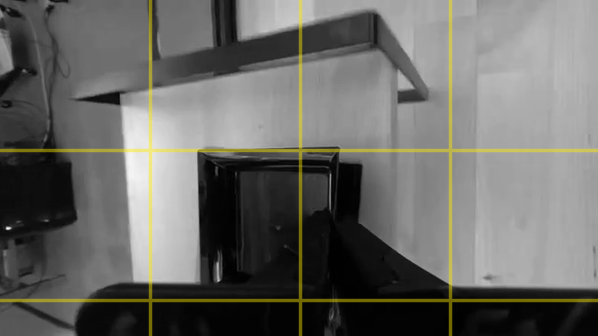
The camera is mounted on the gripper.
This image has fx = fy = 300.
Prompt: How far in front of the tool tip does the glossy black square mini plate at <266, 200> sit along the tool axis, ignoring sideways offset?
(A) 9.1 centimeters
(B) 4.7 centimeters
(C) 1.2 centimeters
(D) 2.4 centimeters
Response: (D) 2.4 centimeters

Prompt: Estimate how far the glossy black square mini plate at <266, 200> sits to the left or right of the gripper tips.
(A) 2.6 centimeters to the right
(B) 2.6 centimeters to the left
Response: (B) 2.6 centimeters to the left

